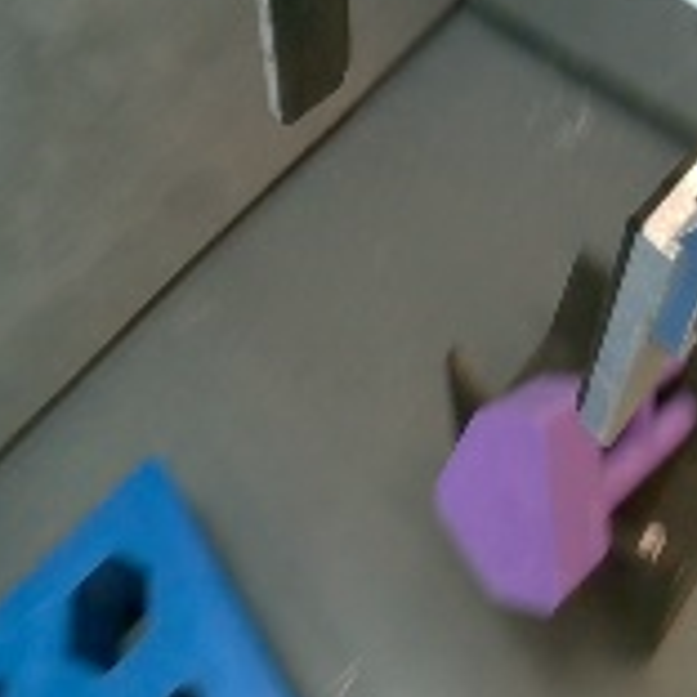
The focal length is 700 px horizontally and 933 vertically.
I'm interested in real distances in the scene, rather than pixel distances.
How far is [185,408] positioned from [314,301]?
0.305ft

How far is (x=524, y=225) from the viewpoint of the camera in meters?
0.436

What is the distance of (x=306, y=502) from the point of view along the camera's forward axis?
1.260ft

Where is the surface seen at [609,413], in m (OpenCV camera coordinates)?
(0.047, 0.009, 0.123)

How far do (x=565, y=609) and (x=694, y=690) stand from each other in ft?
0.202

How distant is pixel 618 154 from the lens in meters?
0.446

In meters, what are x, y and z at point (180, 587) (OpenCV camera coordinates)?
(-0.076, 0.082, 0.322)

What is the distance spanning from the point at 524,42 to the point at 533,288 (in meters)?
0.174

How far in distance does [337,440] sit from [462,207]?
0.477ft

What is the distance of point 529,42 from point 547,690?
13.78 inches

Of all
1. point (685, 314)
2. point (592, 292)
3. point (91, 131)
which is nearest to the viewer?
point (685, 314)

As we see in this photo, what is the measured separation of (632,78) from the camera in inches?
17.81

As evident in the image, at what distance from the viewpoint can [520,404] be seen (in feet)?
0.797

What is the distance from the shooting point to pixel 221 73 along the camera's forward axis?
1.560 feet

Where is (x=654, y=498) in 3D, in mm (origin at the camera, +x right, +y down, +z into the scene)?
(151, 55, 334)

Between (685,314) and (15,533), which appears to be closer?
(685,314)

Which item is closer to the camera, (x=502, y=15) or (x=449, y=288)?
(x=449, y=288)

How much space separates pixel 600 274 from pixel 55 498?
326 mm

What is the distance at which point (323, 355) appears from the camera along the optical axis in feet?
1.396

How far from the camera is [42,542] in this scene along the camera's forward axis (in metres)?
0.410

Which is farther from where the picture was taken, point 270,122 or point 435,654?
point 270,122

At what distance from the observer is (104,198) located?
0.454m

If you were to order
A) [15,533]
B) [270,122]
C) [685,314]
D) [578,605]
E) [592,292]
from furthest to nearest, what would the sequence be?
[270,122]
[15,533]
[592,292]
[578,605]
[685,314]
